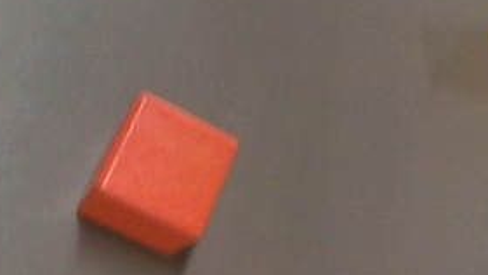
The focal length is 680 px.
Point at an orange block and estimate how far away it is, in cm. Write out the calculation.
Pixel: (153, 194)
Edges: (131, 239), (194, 117)
Size in pixels = √((194 - 131)² + (239 - 117)²) = 137 px
Physical size ≈ 6.2 cm
Distance = focal length · physical size / size in pixels = 680 · 6.2 / 137 = 30.8 cm
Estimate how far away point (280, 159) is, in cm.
37.0
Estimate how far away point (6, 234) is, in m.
0.301
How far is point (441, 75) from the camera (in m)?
0.437
